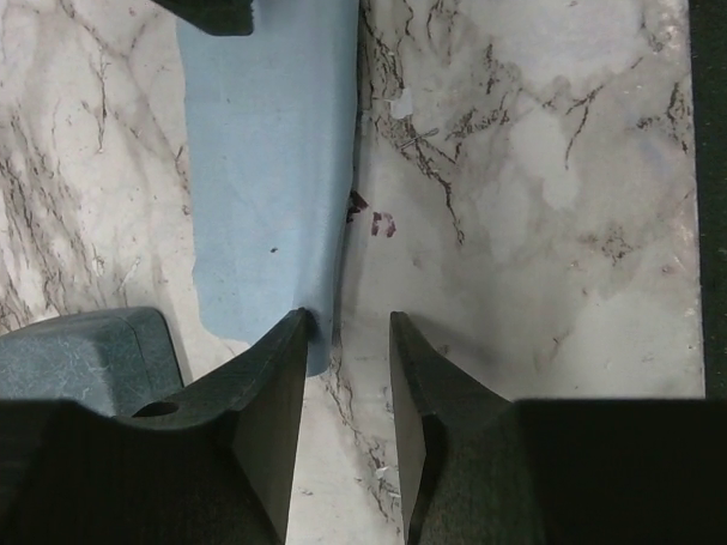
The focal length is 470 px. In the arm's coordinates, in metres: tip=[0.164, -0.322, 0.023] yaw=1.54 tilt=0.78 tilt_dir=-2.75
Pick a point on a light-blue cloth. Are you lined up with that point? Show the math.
Light-blue cloth: at (271, 102)
Where the gripper would land if it went straight down: (359, 314)
Offset right in the picture ≈ -0.029 m
Offset up in the picture ≈ 0.069 m
Picture right, in the arm's axes = (cos(yaw), sin(yaw)) = (cos(1.54), sin(1.54)) = (0.031, 1.000)
Picture up, in the arm's axes = (-sin(yaw), cos(yaw)) = (-1.000, 0.031)
Move = offset right · picture right + offset up · picture up = -0.029 · (0.031, 1.000) + 0.069 · (-1.000, 0.031) = (-0.070, -0.027) m
Goal = tip + move = (0.164, -0.322) + (-0.070, -0.027) = (0.094, -0.349) m
Length of the move = √((-0.070)² + (-0.027)²) = 0.075 m
Lined up (within 0.02 m)? 0.075 ≥ 0.02, so no
